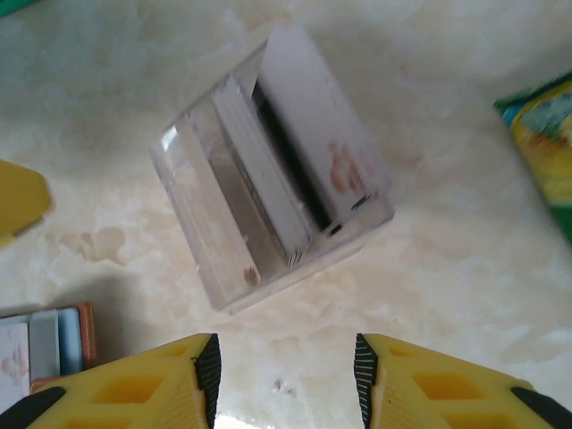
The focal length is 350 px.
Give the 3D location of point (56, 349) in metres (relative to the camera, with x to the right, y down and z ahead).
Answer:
(-0.149, 0.085, 0.225)

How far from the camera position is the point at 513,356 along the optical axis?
17.9 cm

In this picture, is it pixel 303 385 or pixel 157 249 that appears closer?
pixel 303 385

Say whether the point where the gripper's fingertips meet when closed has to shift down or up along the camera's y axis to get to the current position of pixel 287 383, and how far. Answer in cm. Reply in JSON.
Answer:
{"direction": "down", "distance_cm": 6.4}

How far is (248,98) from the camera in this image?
16.4 cm

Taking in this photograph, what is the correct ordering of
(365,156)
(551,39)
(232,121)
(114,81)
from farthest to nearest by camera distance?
(114,81) → (551,39) → (232,121) → (365,156)

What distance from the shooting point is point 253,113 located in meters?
0.159

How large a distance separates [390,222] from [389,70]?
92 mm

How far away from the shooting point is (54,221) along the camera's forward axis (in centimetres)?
27.2

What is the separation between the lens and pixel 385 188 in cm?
13.2

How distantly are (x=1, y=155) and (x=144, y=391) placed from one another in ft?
1.060

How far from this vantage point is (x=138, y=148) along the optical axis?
257 millimetres

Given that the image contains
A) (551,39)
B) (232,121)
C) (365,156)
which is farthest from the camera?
(551,39)

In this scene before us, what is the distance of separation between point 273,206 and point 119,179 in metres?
0.164

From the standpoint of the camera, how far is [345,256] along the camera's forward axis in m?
0.207

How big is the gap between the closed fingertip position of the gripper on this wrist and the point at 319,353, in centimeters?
12.3

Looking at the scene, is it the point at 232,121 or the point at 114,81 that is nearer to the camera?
the point at 232,121

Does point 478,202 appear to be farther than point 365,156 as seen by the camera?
Yes

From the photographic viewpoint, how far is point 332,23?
0.224 metres

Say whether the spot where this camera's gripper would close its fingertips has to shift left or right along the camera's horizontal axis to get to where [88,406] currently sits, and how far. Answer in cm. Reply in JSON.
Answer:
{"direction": "left", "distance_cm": 3.4}

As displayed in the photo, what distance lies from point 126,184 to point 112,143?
0.117ft

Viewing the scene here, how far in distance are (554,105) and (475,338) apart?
0.121m

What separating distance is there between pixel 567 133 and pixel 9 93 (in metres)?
0.401

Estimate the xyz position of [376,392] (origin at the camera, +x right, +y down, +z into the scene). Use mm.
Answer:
(20, 38, 76)

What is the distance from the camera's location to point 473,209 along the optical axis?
191 mm

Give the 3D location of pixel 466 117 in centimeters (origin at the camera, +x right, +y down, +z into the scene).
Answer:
(10.2, -5.7, 19.6)

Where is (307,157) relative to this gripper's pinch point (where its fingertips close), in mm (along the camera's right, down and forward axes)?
(9, -63, 67)
